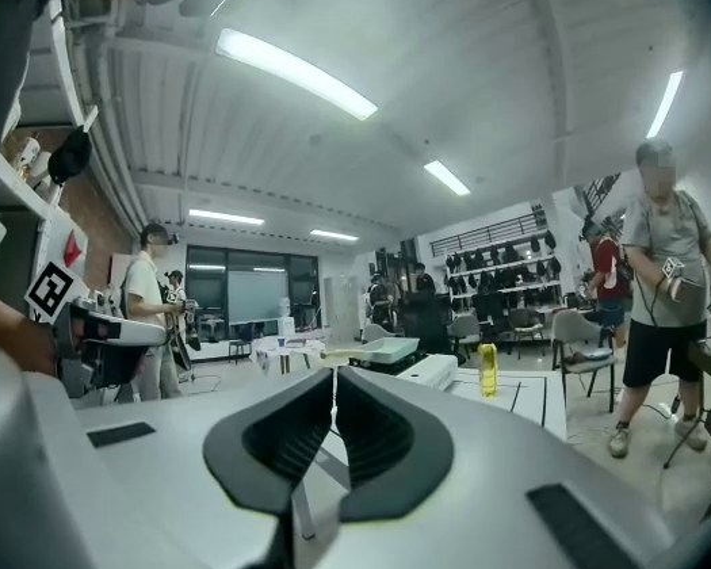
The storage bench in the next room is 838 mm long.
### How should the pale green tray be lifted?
Grip its rim, keep it level

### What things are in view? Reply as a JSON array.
["gripper jaws", "people", "chairs", "tray", "yellow object", "white table", "ceiling lights", "shelves", "black cap", "black-and-white marker", "window"]

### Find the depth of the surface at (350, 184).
3.08 m

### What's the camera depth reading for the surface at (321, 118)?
1.73 m

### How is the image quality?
The image is rather soft and hazy, with wide-angle distortion and bright ceiling lights.

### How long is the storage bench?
The storage bench is 838 mm long.

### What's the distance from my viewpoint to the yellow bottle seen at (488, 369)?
0.50 m

